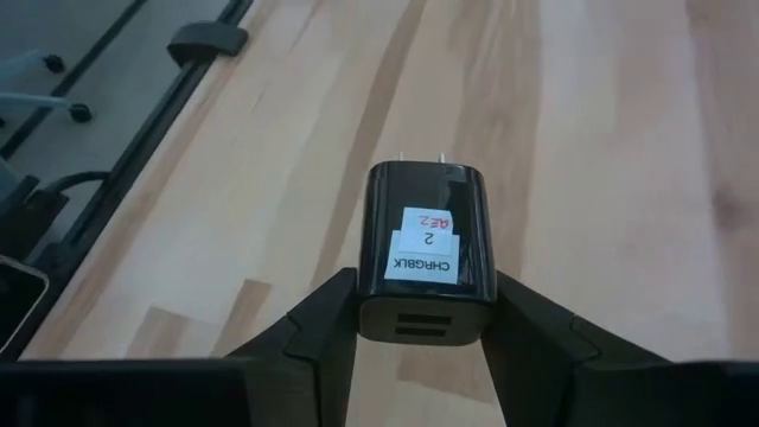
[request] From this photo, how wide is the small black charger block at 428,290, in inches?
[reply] About 1.1in.
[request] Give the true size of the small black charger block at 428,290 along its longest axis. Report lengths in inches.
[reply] About 1.8in.
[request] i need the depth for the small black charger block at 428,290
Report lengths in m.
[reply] About 0.079m.
